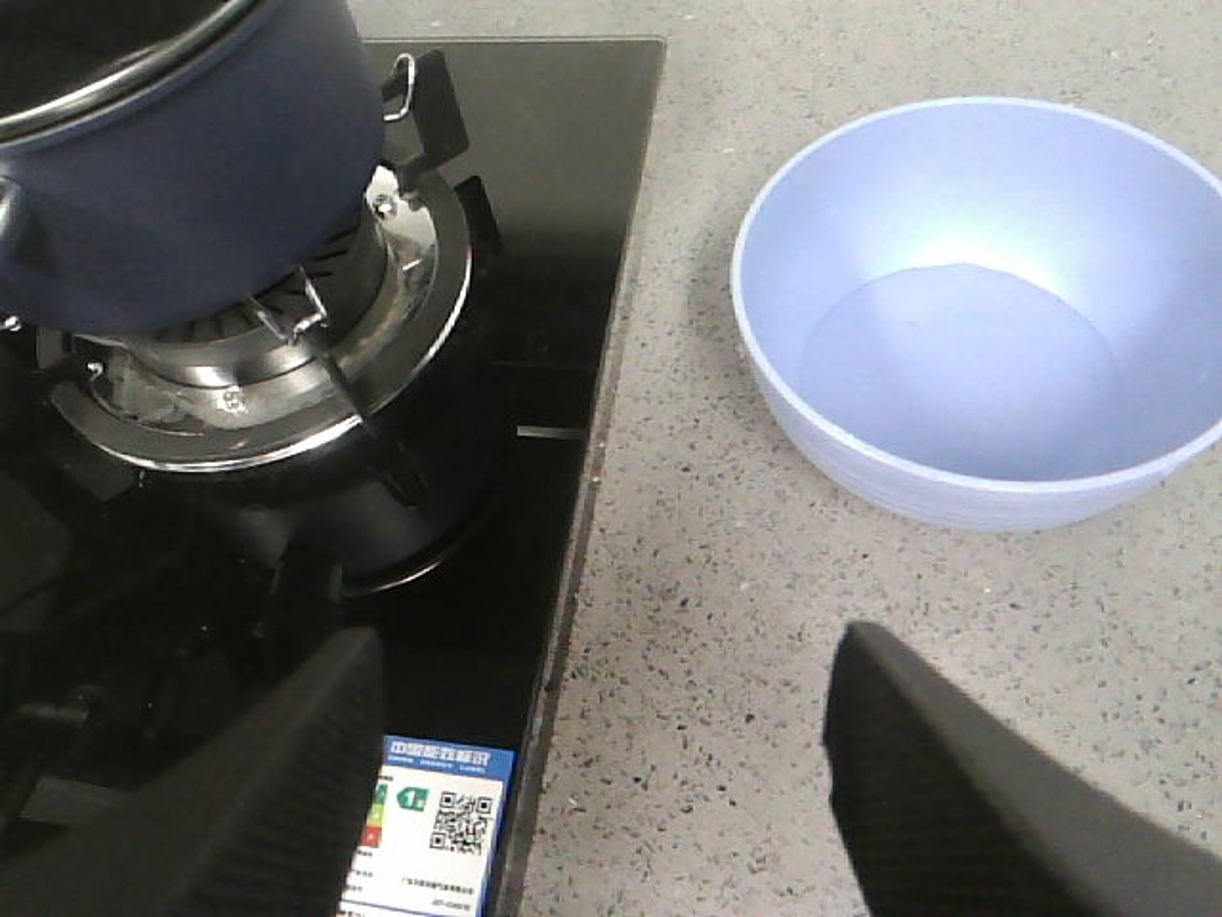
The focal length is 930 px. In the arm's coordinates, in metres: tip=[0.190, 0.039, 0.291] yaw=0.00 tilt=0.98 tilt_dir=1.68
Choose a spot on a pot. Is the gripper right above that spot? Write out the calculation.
Pot: pixel (180, 161)
Spot straight below the gripper: (727, 907)
Error right in the image ≈ -0.125 m
Error up in the image ≈ 0.175 m
Image right, in the arm's axes = (cos(yaw), sin(yaw)) = (cos(0.00), sin(0.00)) = (1.000, 0.000)
Image up, in the arm's axes = (-sin(yaw), cos(yaw)) = (0.000, 1.000)
Move = error right × image right + error up × image up = -0.125 × (1.000, 0.000) + 0.175 × (0.000, 1.000) = (-0.125, 0.175) m
Goal = tip + move = (0.190, 0.039) + (-0.125, 0.175) = (0.065, 0.214) m
Distance to move = √((-0.125)² + 0.175²) = 0.215 m
Lined up (within 0.02 m)? 0.215 ≥ 0.02, so no
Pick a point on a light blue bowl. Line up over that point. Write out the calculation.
Light blue bowl: pixel (978, 281)
Spot straight below the gripper: (727, 907)
Error right in the image ≈ 0.111 m
Error up in the image ≈ 0.198 m
Image right, in the arm's axes = (cos(yaw), sin(yaw)) = (cos(0.00), sin(0.00)) = (1.000, 0.000)
Image up, in the arm's axes = (-sin(yaw), cos(yaw)) = (0.000, 1.000)
Move = error right × image right + error up × image up = 0.111 × (1.000, 0.000) + 0.198 × (0.000, 1.000) = (0.111, 0.198) m
Goal = tip + move = (0.190, 0.039) + (0.111, 0.198) = (0.301, 0.237) m
Distance to move = √(0.111² + 0.198²) = 0.227 m
Lined up to begin with (within 0.02 m)? 0.227 ≥ 0.02, so no
